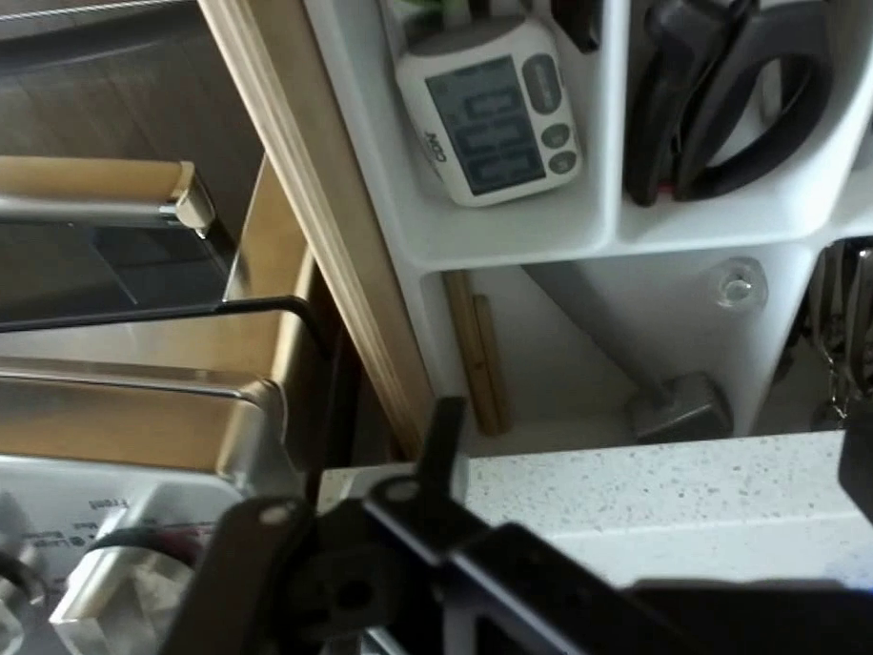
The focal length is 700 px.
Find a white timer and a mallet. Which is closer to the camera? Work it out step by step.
White timer: pixel (489, 111), depth ≈ 28.3 cm
Mallet: pixel (681, 411), depth ≈ 45.6 cm
Depths: 28.3 < 45.6
Closer to the camera: white timer
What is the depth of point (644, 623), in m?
0.077
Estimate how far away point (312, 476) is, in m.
0.306
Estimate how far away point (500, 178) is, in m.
0.313
